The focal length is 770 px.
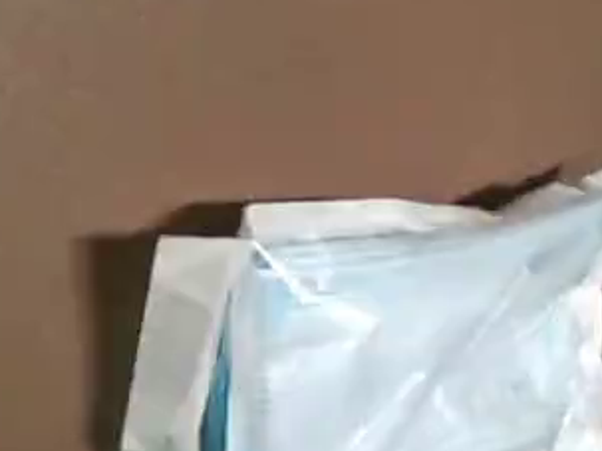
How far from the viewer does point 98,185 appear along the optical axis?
0.440 feet

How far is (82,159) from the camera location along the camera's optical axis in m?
0.13

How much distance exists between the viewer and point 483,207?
10.44 inches

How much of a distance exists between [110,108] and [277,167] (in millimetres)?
48

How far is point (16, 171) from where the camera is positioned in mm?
121

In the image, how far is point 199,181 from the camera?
0.15m

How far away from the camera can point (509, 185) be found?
27.8 cm

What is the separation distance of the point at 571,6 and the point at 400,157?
0.373ft

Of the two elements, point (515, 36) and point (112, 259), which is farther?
point (515, 36)

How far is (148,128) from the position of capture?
14.0cm

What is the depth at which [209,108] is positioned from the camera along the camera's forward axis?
0.494ft

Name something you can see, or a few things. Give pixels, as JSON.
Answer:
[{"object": "wrapped new mask", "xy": [426, 352]}]

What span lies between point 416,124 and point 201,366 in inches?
3.83

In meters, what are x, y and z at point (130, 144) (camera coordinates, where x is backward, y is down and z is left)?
(-0.137, -0.014, 0.030)

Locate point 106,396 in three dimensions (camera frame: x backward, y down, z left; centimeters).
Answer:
(-14.8, 3.3, 3.8)
